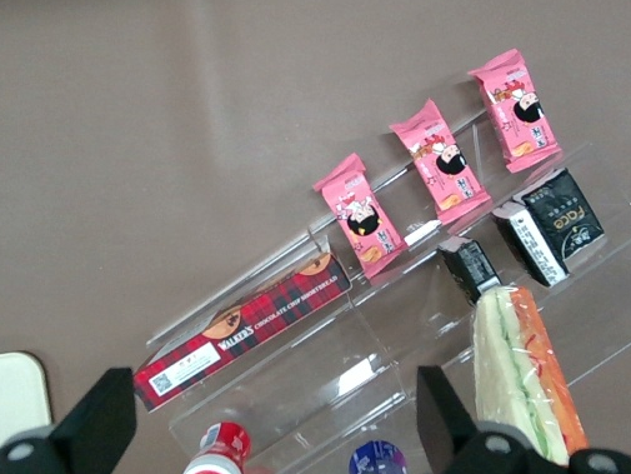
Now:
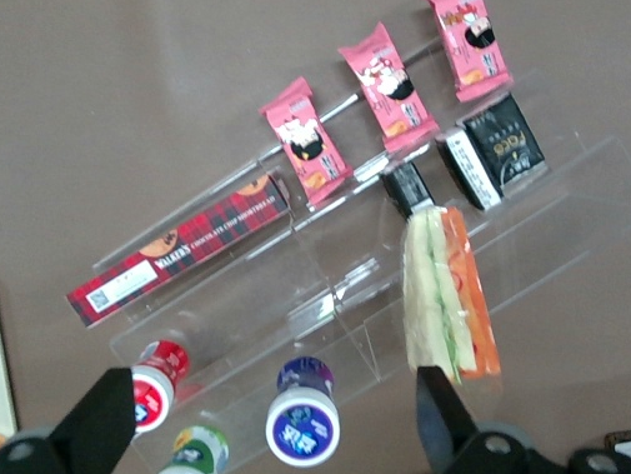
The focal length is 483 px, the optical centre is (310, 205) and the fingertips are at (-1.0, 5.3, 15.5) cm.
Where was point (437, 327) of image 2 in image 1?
[524, 418]
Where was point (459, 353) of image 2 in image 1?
[551, 446]
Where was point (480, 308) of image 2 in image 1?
[563, 393]
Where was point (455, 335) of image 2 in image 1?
[543, 426]
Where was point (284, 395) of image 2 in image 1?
out of view
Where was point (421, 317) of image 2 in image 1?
[505, 405]
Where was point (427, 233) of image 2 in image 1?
[500, 315]
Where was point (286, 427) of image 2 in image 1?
out of view
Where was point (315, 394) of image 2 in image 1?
out of view
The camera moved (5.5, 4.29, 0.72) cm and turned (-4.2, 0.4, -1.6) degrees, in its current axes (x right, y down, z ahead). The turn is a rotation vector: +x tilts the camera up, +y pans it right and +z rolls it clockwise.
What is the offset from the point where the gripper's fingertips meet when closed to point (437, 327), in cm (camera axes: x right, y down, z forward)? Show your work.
In image 1: (524, 418)
Lens distortion: small
Corrected for the turn = (524, 418) rotated by (4.2, -0.4, 1.6) degrees = (508, 382)
Shift in x = 508 - 437 = 71 px
Pixels from centre = 508 - 310 = 198 px
Depth = (focal length × move right - pixels from centre × move ahead) / shift = (483 × 5.5 - 198 × 0.72) / 71 = (2656.5 - 142.56) / 71 = 2513.94 / 71 = 35.4 cm
Right of the camera = (x - centre x) × depth / focal length = (437 - 310) × 35.4 / 483 = 9.3 cm
Down from the camera = (y - centre y) × depth / focal length = (327 - 205) × 35.4 / 483 = 8.9 cm
Offset = (right, down, depth) - fingertips = (9.3, 8.9, 35.4) - (-1.0, 5.3, 15.5) = (10.3, 3.6, 19.9) cm
Would the fingertips close on that exact spot? no
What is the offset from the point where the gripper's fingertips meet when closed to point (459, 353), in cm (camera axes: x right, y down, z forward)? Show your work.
In image 1: (551, 446)
Lens distortion: small
Corrected for the turn = (551, 446) rotated by (4.2, -0.4, 1.6) degrees = (533, 409)
Shift in x = 533 - 459 = 74 px
Pixels from centre = 533 - 310 = 223 px
Depth = (focal length × move right - pixels from centre × move ahead) / shift = (483 × 5.5 - 223 × 0.72) / 74 = (2656.5 - 160.56) / 74 = 2495.94 / 74 = 33.7 cm
Right of the camera = (x - centre x) × depth / focal length = (459 - 310) × 33.7 / 483 = 10.4 cm
Down from the camera = (y - centre y) × depth / focal length = (353 - 205) × 33.7 / 483 = 10.3 cm
Offset = (right, down, depth) - fingertips = (10.4, 10.3, 33.7) - (-1.0, 5.3, 15.5) = (11.4, 5.0, 18.2) cm
Would the fingertips close on that exact spot? no
